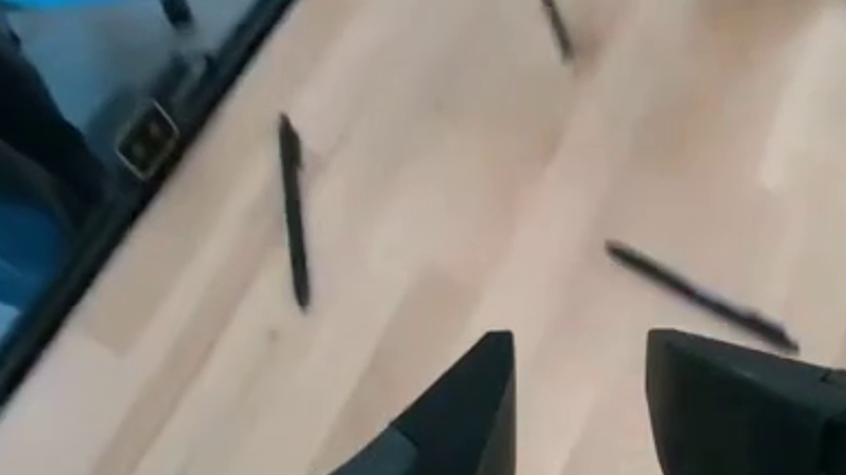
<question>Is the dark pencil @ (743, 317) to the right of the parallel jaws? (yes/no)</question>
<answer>yes</answer>
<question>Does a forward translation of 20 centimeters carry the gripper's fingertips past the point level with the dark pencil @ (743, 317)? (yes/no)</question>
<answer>no</answer>
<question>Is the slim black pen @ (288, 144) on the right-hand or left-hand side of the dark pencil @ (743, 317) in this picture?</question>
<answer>left</answer>
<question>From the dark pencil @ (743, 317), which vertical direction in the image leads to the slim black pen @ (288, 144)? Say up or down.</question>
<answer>up</answer>
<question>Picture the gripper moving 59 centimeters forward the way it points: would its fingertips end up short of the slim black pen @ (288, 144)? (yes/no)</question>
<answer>no</answer>
